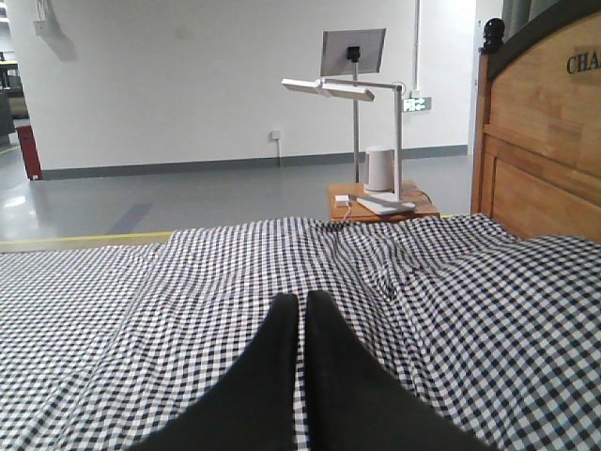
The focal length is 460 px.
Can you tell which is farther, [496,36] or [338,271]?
[496,36]

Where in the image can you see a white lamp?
(343,89)

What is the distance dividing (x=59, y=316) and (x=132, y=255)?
374 millimetres

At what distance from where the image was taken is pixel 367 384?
0.067 metres

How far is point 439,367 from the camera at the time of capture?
76.0 centimetres

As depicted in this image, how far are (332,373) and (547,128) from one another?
118.3 cm

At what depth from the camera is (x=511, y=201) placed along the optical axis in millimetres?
1304

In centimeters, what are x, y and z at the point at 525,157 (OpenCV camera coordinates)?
(56.9, -14.0, 119.6)

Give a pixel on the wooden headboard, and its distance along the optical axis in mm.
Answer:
(535,141), 1137 mm

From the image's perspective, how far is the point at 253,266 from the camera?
3.560 feet

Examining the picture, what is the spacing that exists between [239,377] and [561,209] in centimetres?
111.9

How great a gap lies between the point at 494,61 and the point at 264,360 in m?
1.448

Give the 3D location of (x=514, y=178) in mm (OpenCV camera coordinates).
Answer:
(574, -90, 1271)

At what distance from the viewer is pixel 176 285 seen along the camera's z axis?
111.1 centimetres

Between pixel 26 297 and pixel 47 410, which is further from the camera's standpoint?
pixel 26 297

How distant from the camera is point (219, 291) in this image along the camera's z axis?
41.05 inches

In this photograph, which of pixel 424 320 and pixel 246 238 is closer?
pixel 424 320

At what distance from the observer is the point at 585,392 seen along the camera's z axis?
0.561 metres

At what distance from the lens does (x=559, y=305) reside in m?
0.679
